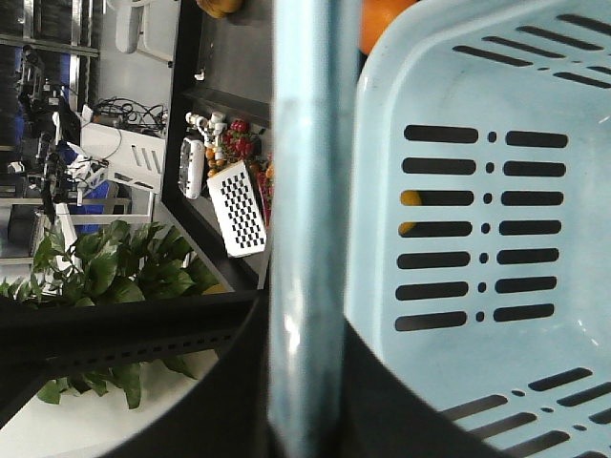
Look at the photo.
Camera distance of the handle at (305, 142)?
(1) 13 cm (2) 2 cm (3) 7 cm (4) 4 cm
(3) 7 cm
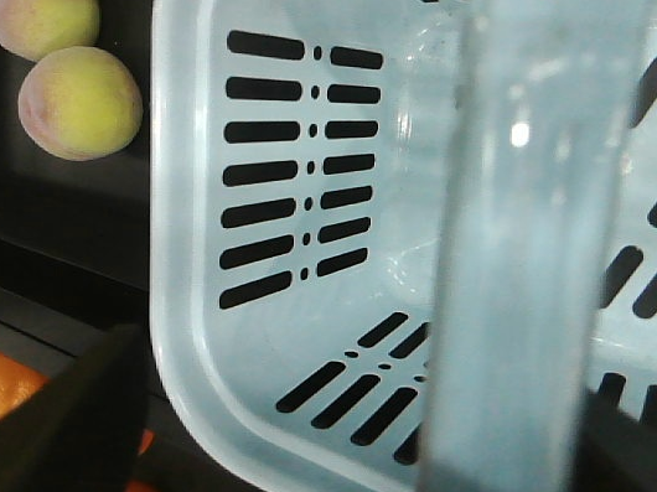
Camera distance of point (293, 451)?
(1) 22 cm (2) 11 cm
(1) 22 cm
